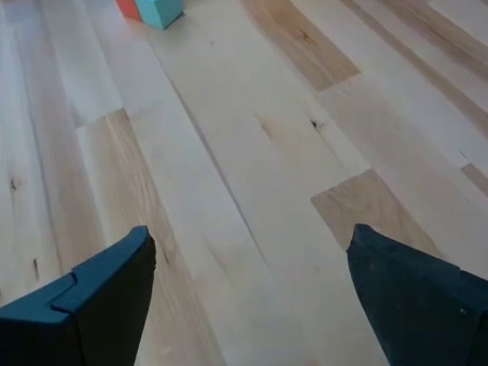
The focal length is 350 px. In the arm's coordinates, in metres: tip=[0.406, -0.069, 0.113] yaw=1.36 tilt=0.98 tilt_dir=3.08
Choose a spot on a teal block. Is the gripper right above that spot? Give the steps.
Teal block: at (158, 9)
Spot straight below the gripper: (278, 322)
Offset right in the picture ≈ -0.078 m
Offset up in the picture ≈ 0.268 m
Picture right, in the arm's axes = (cos(yaw), sin(yaw)) = (cos(1.36), sin(1.36)) = (0.209, 0.978)
Picture up, in the arm's axes = (-sin(yaw), cos(yaw)) = (-0.978, 0.209)
Move = offset right × picture right + offset up × picture up = -0.078 × (0.209, 0.978) + 0.268 × (-0.978, 0.209) = (-0.278, -0.020) m
New position = tip + move = (0.406, -0.069) + (-0.278, -0.020) = (0.128, -0.089) m
Distance to move = √((-0.278)² + (-0.020)²) = 0.279 m
Lined up (within 0.02 m)? 0.279 ≥ 0.02, so no
